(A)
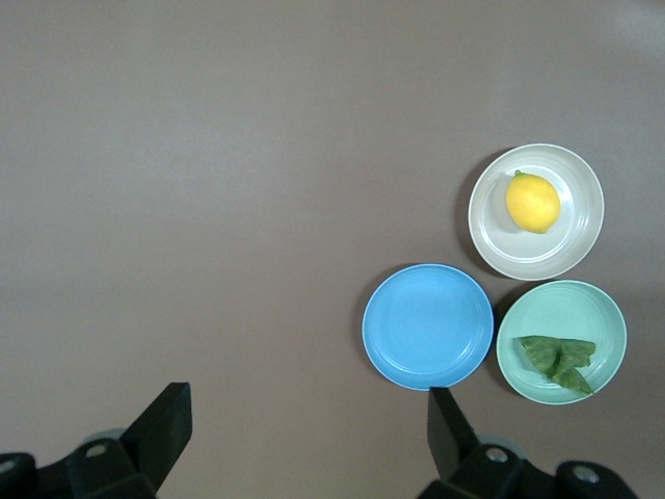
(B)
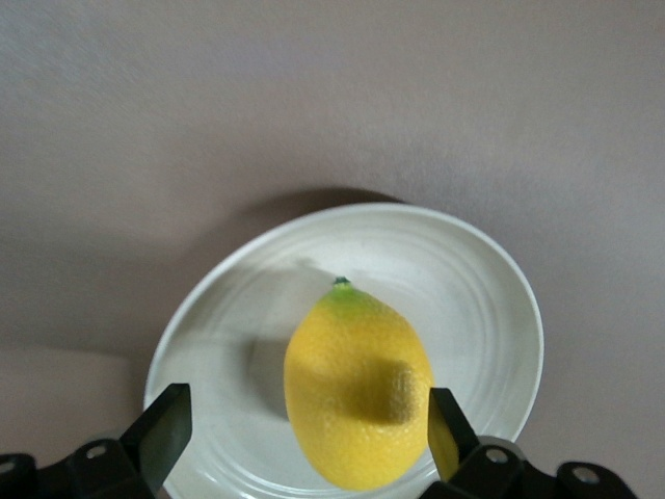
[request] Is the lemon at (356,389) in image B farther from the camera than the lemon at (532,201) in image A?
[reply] Nope
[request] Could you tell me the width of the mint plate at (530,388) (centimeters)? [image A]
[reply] About 19.9 centimetres
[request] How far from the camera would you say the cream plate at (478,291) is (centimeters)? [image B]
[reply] About 20.4 centimetres
